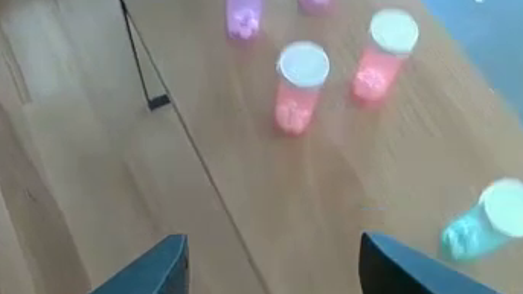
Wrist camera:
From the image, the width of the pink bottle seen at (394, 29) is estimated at 0.9 in.
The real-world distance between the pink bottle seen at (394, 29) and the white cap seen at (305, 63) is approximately 2.2 in.
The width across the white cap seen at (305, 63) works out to 1.0 in.
